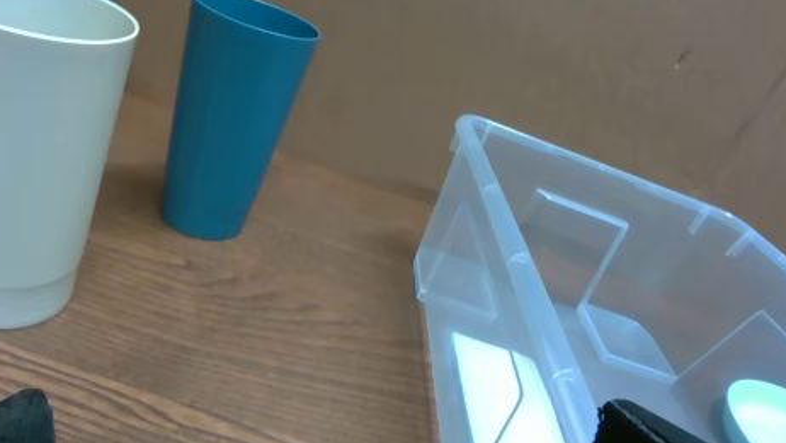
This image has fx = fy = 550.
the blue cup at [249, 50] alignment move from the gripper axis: 4.9cm left, 1.8cm up
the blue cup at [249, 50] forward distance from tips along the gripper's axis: 28.1cm
